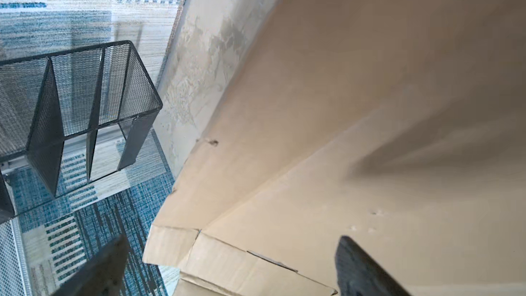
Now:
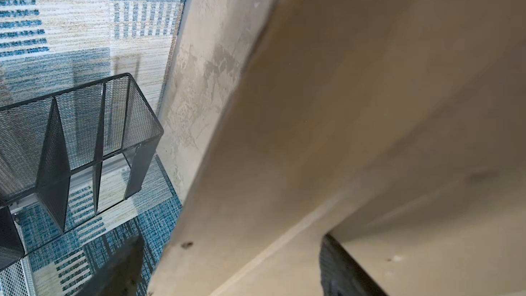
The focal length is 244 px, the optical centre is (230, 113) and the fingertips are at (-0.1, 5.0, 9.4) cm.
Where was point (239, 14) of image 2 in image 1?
out of view
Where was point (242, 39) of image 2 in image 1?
[253, 14]
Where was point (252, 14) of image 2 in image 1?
out of view
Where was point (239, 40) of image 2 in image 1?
[250, 15]
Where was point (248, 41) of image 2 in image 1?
[259, 17]
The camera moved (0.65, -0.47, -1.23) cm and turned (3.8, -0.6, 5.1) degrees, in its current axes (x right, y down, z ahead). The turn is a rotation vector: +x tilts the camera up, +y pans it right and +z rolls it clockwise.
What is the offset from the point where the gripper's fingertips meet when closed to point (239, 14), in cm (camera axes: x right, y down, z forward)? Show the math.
Match in image 1: out of view, so can't triangulate
Depth ≈ 29.3 cm
Right of the camera ≈ 1.0 cm
Down from the camera ≈ -11.1 cm
Offset = (right, down, depth) − fingertips = (1.0, -11.1, 29.3) − (-0.1, 5.0, 9.4) = (1.1, -16.1, 19.9) cm
If I closed now, would that point be between the fingertips? no
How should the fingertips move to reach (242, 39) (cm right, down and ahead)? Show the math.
Match in image 1: (253, 14)
Lens distortion: small
Corrected for the turn = (253, 14) rotated by (-3.8, 0.6, -5.1) degrees = (247, 31)
Parallax in y = 31 − 39 = -8 px, too small to triangulate
Depth ≈ 30.1 cm
Right of the camera ≈ 1.5 cm
Down from the camera ≈ -8.6 cm
Offset = (right, down, depth) − fingertips = (1.5, -8.6, 30.1) − (-0.1, 5.0, 9.4) = (1.6, -13.6, 20.7) cm
If I closed now, would that point be between the fingertips? no
